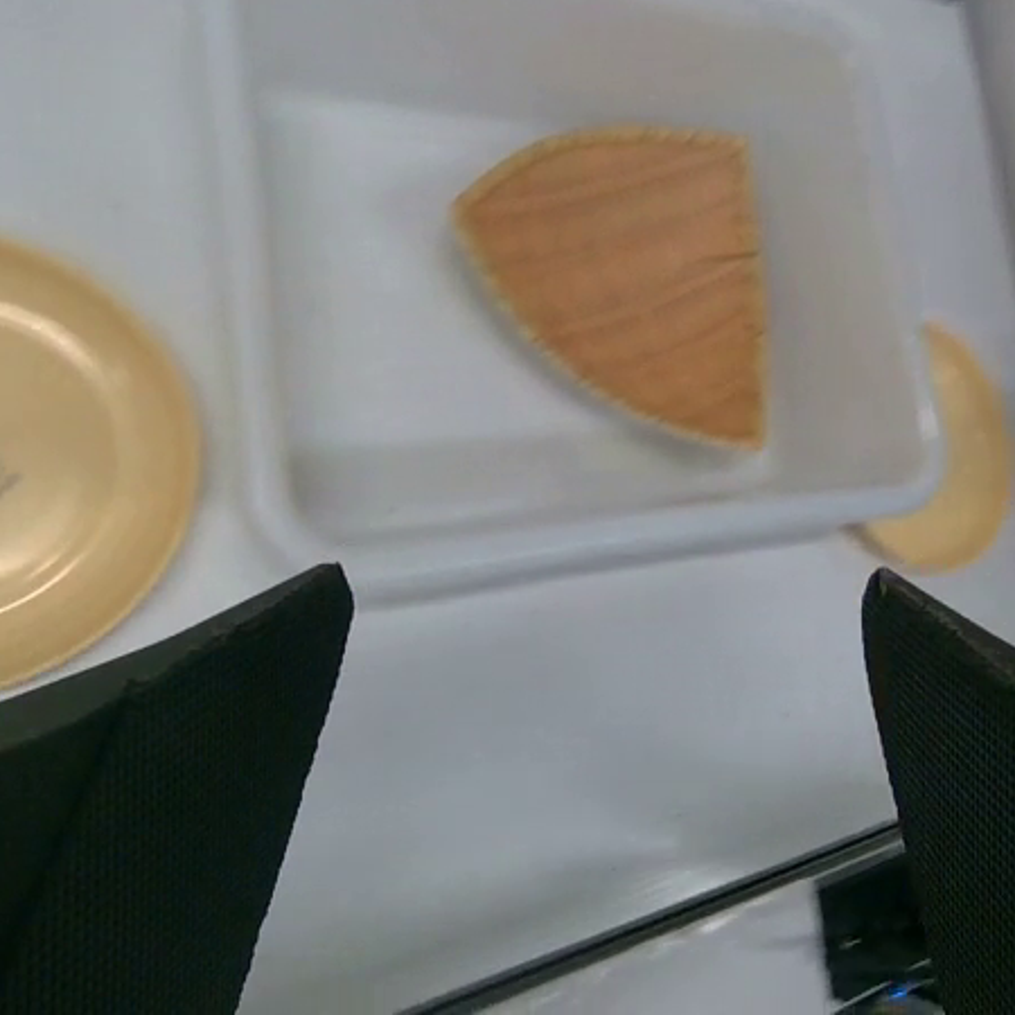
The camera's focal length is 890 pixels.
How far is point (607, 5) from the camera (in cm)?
48.3
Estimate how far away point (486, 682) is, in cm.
48.8
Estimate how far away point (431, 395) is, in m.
0.496
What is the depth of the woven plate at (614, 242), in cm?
55.8
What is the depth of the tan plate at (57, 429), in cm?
39.9
